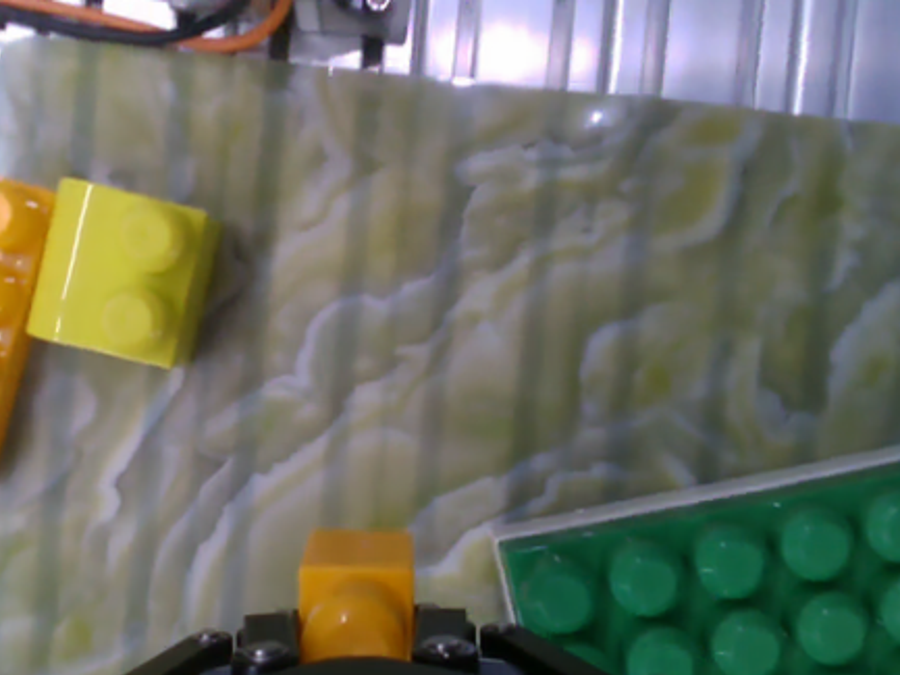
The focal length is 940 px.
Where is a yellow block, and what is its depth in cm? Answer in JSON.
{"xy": [131, 246], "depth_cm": 34.8}
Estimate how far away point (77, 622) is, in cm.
40.8
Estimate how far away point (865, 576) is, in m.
0.349
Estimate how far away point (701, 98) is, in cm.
40.2
